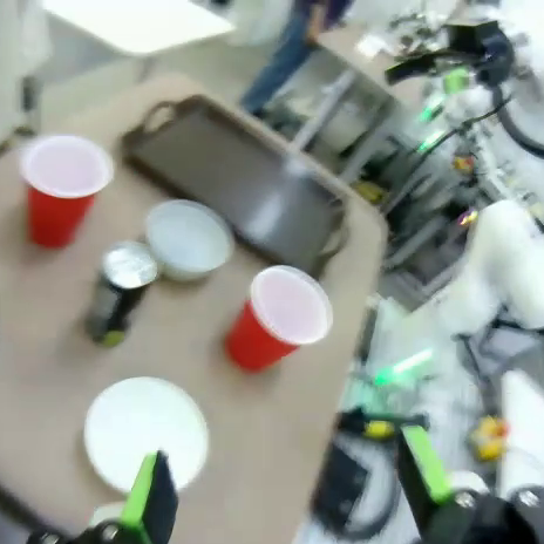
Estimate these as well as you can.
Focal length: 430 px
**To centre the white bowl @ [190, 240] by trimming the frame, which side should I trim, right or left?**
Right

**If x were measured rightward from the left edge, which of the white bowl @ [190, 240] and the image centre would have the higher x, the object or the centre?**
The centre

